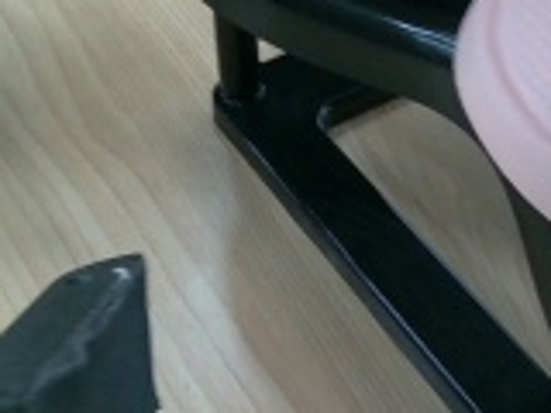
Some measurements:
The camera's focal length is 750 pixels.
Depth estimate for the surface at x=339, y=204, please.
about 276 millimeters
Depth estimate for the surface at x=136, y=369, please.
about 91 millimeters
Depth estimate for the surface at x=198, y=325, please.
about 259 millimeters
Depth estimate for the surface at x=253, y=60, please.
about 296 millimeters
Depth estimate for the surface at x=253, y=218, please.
about 288 millimeters
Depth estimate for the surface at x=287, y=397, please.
about 240 millimeters
